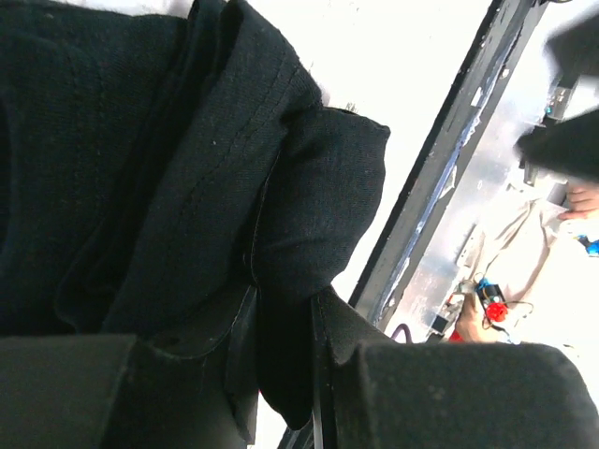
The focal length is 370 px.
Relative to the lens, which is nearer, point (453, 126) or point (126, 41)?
point (126, 41)

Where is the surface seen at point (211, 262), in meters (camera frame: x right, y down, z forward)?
(-0.025, 0.009, 0.102)

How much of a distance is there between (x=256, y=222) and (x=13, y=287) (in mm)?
59

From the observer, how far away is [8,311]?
76 mm

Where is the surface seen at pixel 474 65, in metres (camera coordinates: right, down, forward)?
(0.134, -0.127, 0.282)

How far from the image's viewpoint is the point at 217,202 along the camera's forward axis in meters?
0.094

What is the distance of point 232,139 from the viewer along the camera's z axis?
8.9 cm

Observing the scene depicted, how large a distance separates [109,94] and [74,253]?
1.37 inches

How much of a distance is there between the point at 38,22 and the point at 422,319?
0.632 metres

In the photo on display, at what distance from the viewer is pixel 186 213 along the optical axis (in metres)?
0.088

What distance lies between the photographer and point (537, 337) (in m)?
0.984

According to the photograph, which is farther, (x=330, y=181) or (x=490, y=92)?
(x=490, y=92)

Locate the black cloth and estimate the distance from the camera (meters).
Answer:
(234, 168), 0.094 meters

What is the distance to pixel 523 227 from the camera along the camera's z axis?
1069mm

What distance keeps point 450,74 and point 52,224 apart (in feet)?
0.823

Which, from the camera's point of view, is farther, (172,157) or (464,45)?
(464,45)

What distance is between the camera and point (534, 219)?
1.080 m

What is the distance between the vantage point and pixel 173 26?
0.265ft
